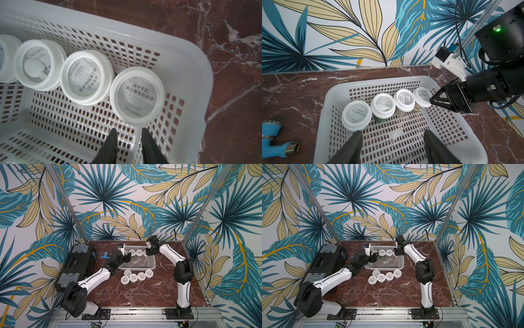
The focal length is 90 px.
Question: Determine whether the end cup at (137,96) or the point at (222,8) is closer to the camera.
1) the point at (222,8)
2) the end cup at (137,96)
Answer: 2)

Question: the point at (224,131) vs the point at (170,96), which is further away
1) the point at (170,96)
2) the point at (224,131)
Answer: 2)

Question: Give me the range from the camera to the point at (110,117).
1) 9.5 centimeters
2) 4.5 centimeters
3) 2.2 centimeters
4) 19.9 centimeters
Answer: 4)

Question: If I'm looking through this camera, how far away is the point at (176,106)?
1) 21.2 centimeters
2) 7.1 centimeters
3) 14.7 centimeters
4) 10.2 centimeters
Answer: 4)

